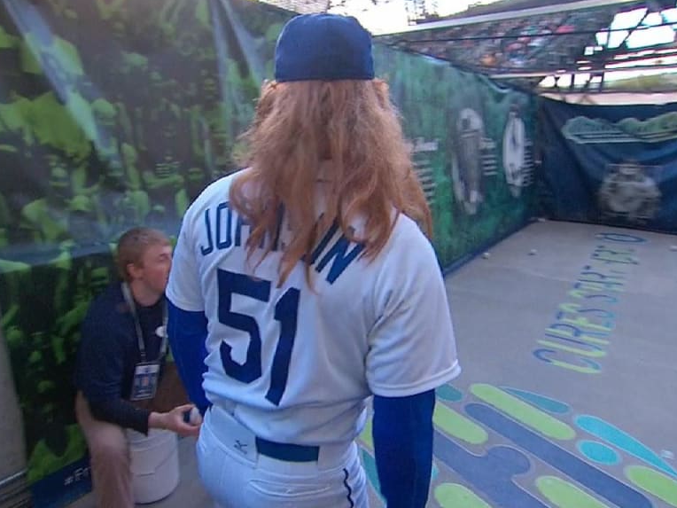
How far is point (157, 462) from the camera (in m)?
2.176
